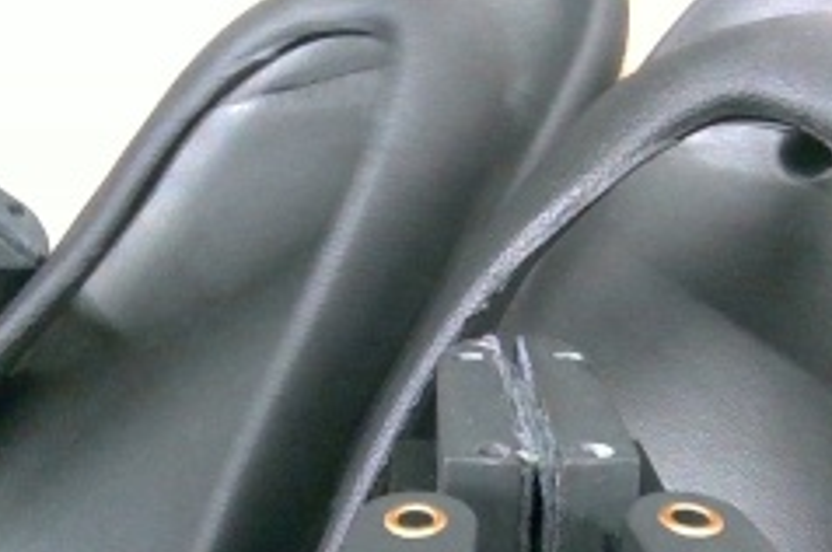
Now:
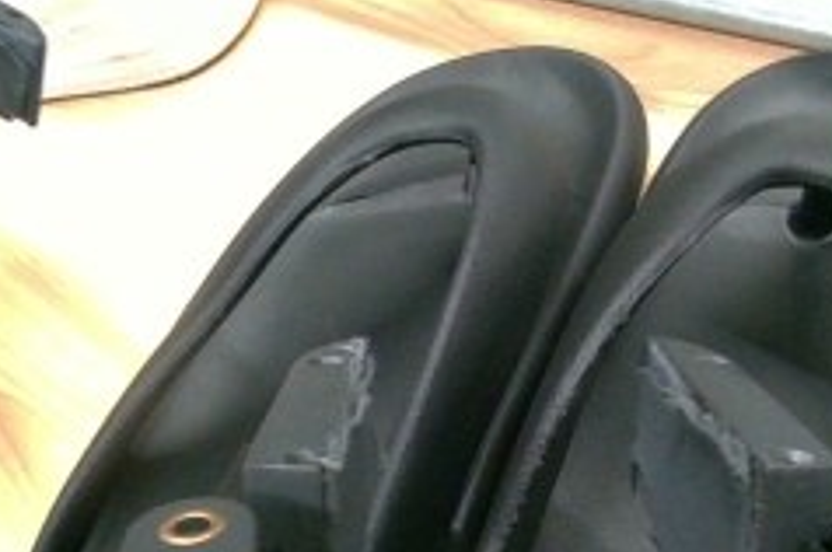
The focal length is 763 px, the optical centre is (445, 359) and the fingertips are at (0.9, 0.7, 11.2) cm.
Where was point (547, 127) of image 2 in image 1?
[502, 14]
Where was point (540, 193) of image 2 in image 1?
[470, 102]
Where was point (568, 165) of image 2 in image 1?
[521, 63]
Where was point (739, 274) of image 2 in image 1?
[707, 211]
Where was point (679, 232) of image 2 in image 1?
[590, 176]
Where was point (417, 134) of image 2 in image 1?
[326, 24]
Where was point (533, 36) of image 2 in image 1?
out of view
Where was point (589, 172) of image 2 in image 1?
[549, 70]
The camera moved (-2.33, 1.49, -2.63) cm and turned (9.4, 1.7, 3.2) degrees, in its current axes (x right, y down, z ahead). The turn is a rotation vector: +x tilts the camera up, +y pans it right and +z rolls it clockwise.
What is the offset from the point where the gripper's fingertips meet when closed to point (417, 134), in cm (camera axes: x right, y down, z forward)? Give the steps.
In image 1: (326, 24)
Lens distortion: small
Without the rotation = (326, 24) rotated by (-9.4, -1.7, -3.2) degrees = (296, 170)
Shift in x = 296 - 417 = -121 px
Pixels from centre = 296 - 445 = -149 px
Depth = (focal length · move right - pixels from centre · move ahead) / shift = (763 · (-2.33) - (-149) · (-2.63)) / (-121) = (-1777.79 - 391.87) / (-121) = -2169.66 / (-121) = 17.9 cm
Right of the camera = (x - centre x) · depth / focal length = (417 - 445) · 17.9 / 763 = -0.7 cm
Down from the camera = (y - centre y) · depth / focal length = (134 - 359) · 17.9 / 763 = -5.3 cm
Offset = (right, down, depth) - fingertips = (-0.7, -5.3, 17.9) - (0.9, 0.7, 11.2) = (-1.6, -6.0, 6.7) cm
Between the fingers? no
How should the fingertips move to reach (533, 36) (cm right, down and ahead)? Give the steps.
In image 1: out of view, so can't triangulate
Depth ≈ 27.6 cm
Right of the camera = (x - centre x) · depth / focal length = (533 - 445) · 27.6 / 763 = 3.2 cm
Down from the camera = (y - centre y) · depth / focal length = (36 - 359) · 27.6 / 763 = -11.7 cm
Offset = (right, down, depth) - fingertips = (3.2, -11.7, 27.6) - (0.9, 0.7, 11.2) = (2.3, -12.4, 16.4) cm
Between the fingers? no
